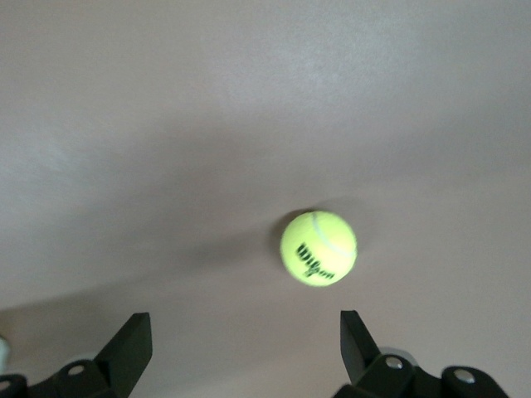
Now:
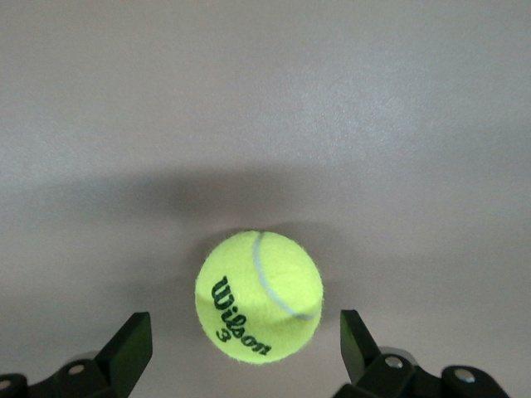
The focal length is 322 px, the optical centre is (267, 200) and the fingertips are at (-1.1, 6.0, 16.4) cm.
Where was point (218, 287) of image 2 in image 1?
[300, 249]
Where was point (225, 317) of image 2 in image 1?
[307, 264]
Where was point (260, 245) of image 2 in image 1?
[317, 222]
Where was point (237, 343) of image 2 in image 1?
[316, 276]
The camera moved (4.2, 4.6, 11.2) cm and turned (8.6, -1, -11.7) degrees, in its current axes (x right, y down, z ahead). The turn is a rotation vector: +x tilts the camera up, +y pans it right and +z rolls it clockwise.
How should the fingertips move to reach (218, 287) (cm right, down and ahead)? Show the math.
In image 1: (300, 249)
Lens distortion: small
Corrected for the turn = (300, 249) rotated by (-8.6, 1, 11.7) degrees = (291, 306)
Shift in x = 291 − 218 = 73 px
Pixels from centre = 291 − 267 = 24 px
Depth = (focal length × move right − pixels from centre × move ahead) / shift = (322 × 4.2 − 24 × 11.2) / 73 = (1352.4 − 268.8) / 73 = 1083.6 / 73 = 14.8 cm
Right of the camera = (x − centre x) × depth / focal length = (218 − 267) × 14.8 / 322 = -2.3 cm
Down from the camera = (y − centre y) × depth / focal length = (287 − 200) × 14.8 / 322 = 4.0 cm
From the fingertips = (right, down, depth) − fingertips = (-2.3, 4.0, 14.8) − (-1.1, 6.0, 16.4) = (-1.2, -2.0, -1.6) cm
Between the fingers? no
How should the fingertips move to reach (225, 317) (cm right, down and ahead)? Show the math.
In image 1: (307, 264)
Lens distortion: small
Corrected for the turn = (307, 264) rotated by (-8.6, 1, 11.7) degrees = (295, 324)
Shift in x = 295 − 225 = 70 px
Pixels from centre = 295 − 267 = 28 px
Depth = (focal length × move right − pixels from centre × move ahead) / shift = (322 × 4.2 − 28 × 11.2) / 70 = (1352.4 − 313.6) / 70 = 1038.8 / 70 = 14.8 cm
Right of the camera = (x − centre x) × depth / focal length = (225 − 267) × 14.8 / 322 = -1.9 cm
Down from the camera = (y − centre y) × depth / focal length = (317 − 200) × 14.8 / 322 = 5.4 cm
From the fingertips = (right, down, depth) − fingertips = (-1.9, 5.4, 14.8) − (-1.1, 6.0, 16.4) = (-0.8, -0.6, -1.6) cm
Between the fingers? yes
